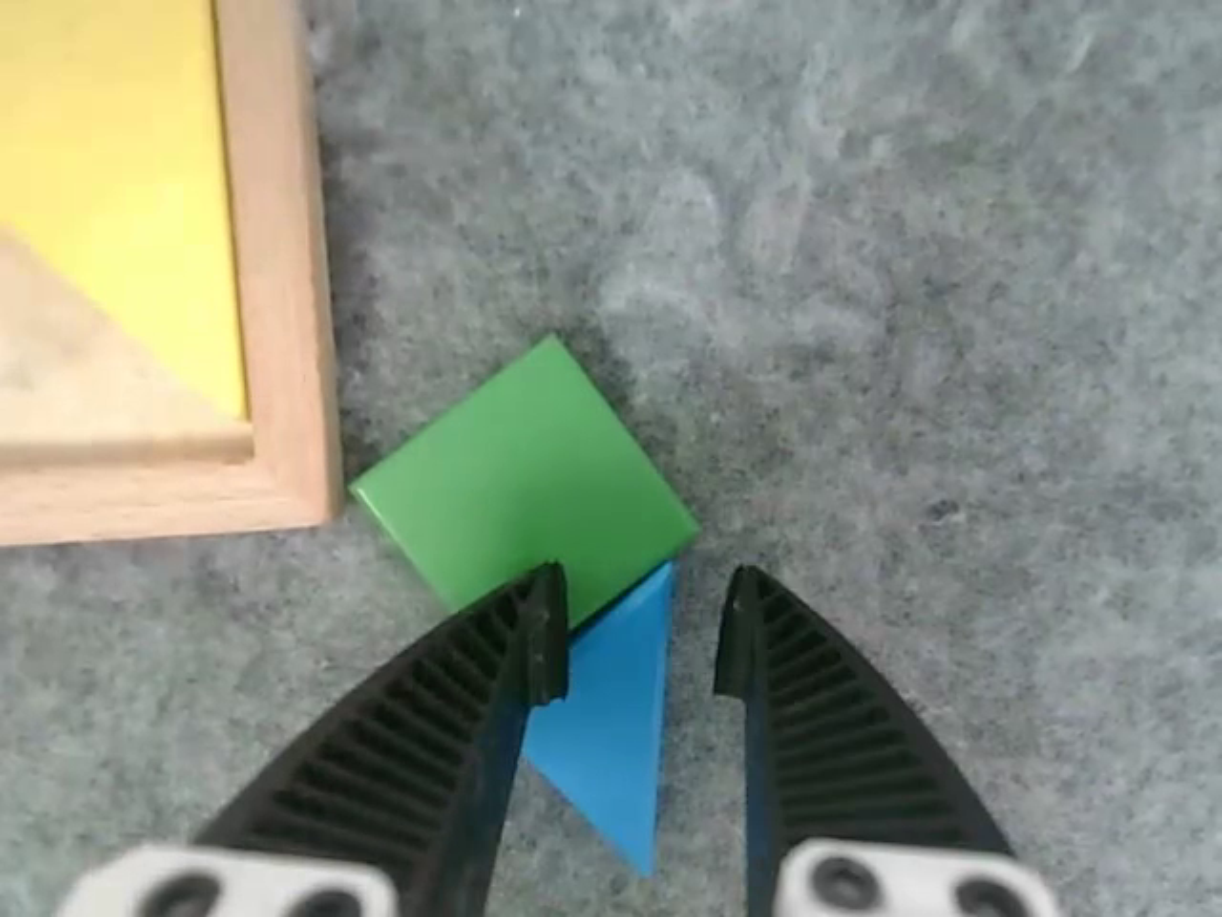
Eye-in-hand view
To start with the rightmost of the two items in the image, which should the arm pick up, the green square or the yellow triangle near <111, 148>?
the green square
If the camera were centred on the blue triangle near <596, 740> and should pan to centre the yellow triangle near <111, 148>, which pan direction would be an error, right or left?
right
